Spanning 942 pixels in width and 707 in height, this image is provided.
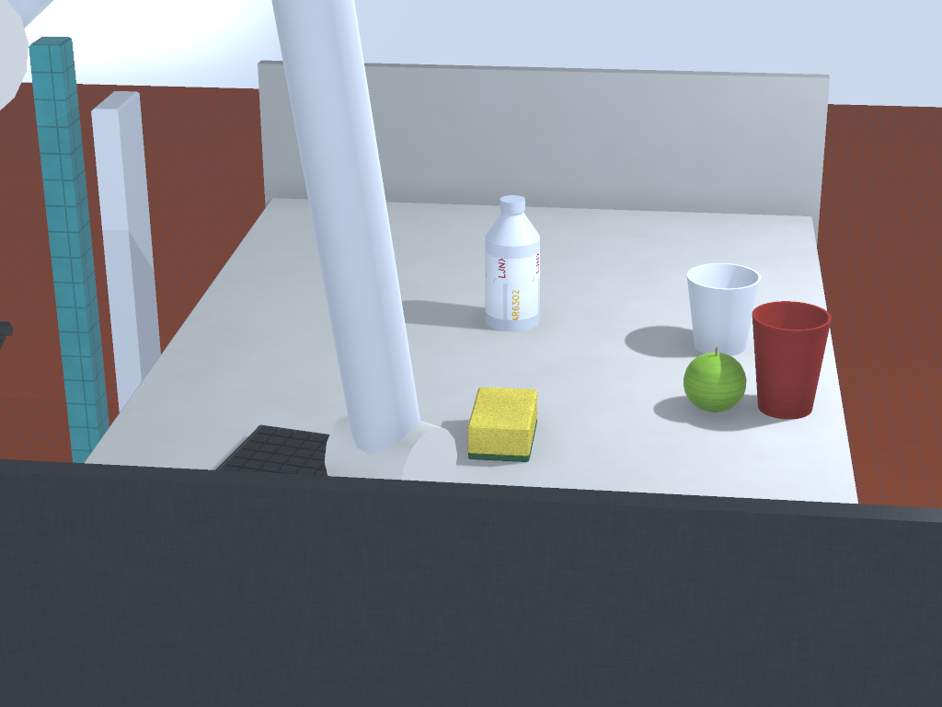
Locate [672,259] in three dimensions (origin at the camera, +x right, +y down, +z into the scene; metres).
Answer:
(0.268, -0.126, 2.359)

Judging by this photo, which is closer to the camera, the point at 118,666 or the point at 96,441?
the point at 118,666

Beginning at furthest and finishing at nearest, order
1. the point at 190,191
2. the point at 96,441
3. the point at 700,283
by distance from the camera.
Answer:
the point at 190,191
the point at 96,441
the point at 700,283

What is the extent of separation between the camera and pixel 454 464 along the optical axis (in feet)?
5.022

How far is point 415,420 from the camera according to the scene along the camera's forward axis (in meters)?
1.491

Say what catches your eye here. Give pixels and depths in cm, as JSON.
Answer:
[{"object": "sponge", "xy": [502, 424], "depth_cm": 180.6}, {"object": "cup", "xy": [788, 356], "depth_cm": 186.6}]

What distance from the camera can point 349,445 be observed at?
4.933 ft

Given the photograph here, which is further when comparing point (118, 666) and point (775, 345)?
point (775, 345)

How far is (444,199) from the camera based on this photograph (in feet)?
8.442

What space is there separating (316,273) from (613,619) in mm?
1181

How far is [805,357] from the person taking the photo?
1.868 metres

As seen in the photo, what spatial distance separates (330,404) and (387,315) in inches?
21.10

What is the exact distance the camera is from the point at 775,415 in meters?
1.906

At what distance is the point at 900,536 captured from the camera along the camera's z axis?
1.158 meters

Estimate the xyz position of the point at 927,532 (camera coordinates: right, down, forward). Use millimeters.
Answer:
(298, 117, 1155)

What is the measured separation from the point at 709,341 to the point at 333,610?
0.922 metres

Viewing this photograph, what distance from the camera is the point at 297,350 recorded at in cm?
208.5

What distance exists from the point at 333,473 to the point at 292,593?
0.967ft
